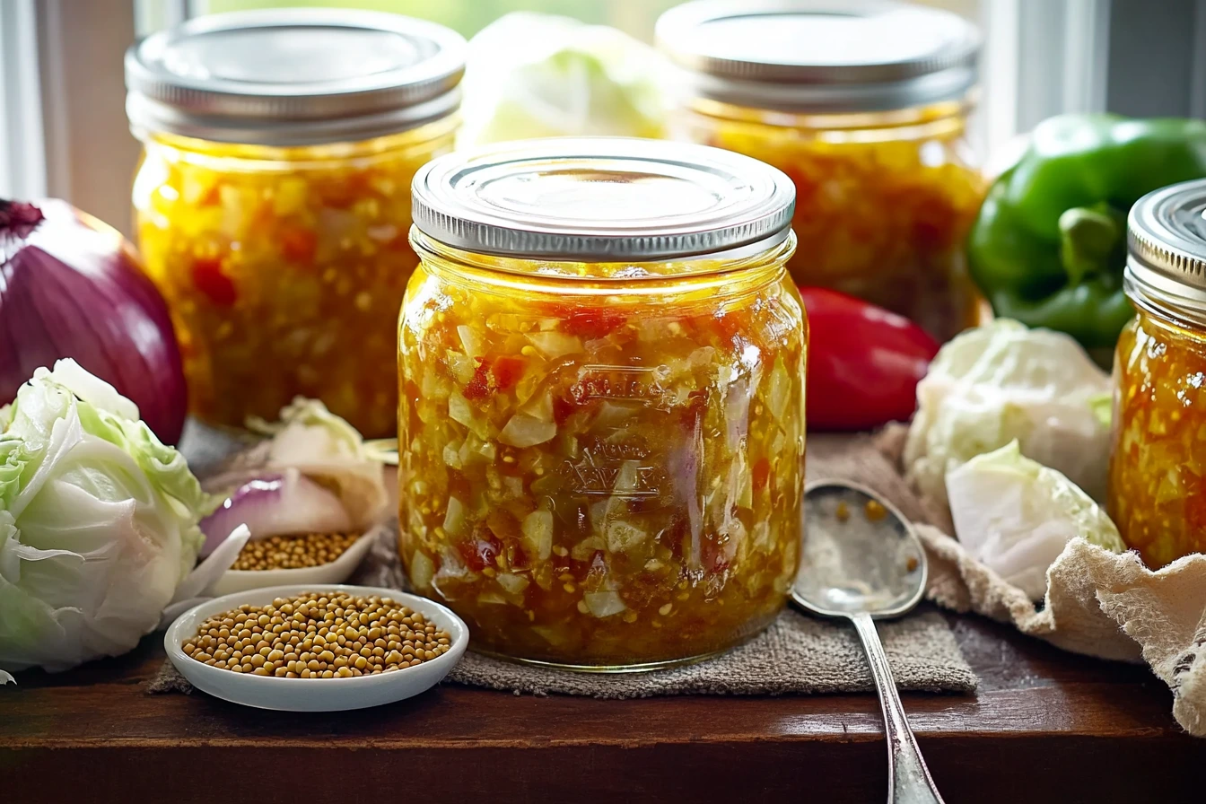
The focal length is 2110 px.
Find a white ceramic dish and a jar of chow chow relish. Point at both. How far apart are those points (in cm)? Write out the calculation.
White ceramic dish: at (312, 687), depth ≈ 45.9 cm
Jar of chow chow relish: at (600, 397), depth ≈ 45.9 cm
Difference across the image ≈ 8.9 cm
Depth difference = 45.9 − 45.9 = 0.0 cm
Total distance = √(difference across the image² + depth difference²) = √(8.9² + 0.0²) = 8.9 cm
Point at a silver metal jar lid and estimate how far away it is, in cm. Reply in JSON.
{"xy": [600, 199], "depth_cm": 48.6}
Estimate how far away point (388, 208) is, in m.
0.57
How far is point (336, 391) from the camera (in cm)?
58.9
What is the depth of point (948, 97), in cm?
61.7
